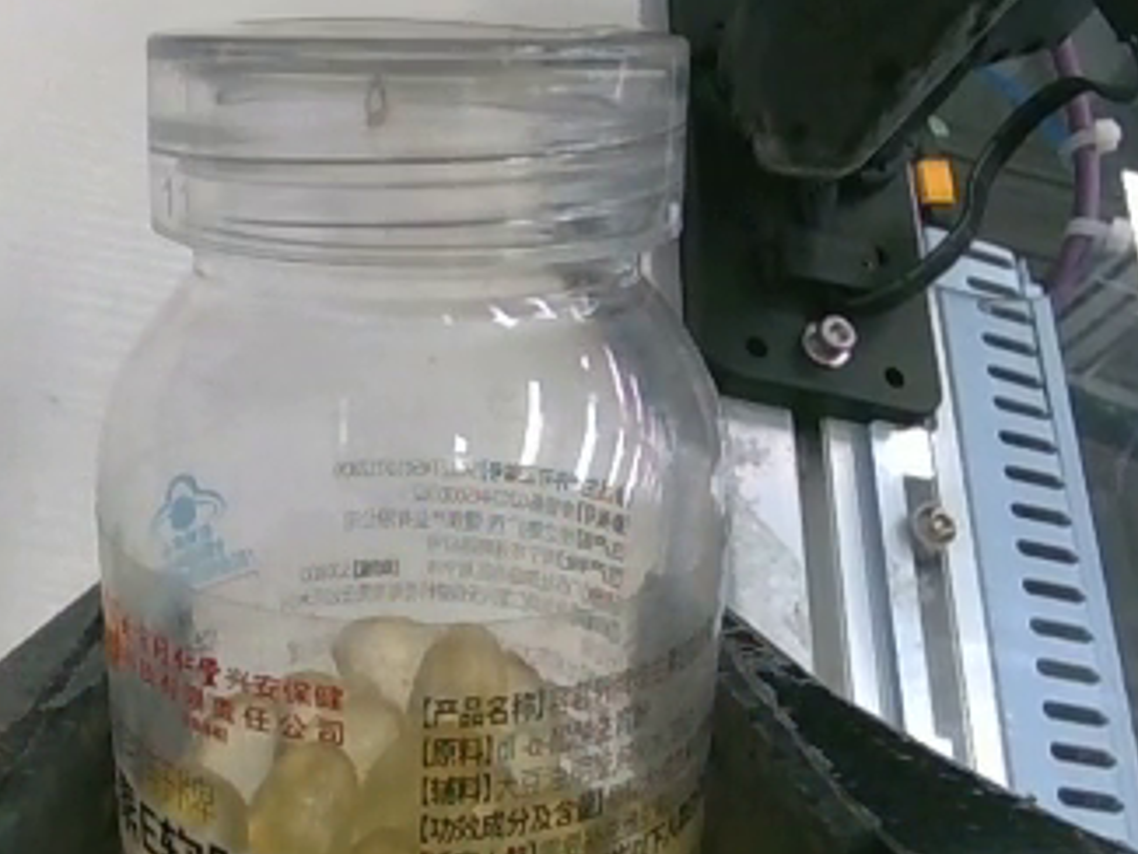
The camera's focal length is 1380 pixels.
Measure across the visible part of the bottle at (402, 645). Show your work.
Actual size ≈ 4.6 cm
Edge pixels: (106, 645), (712, 645)
Size in pixels = 712 − 106 = 606 px
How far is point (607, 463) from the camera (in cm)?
9.5
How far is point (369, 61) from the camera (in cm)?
8.4
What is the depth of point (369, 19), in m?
0.377
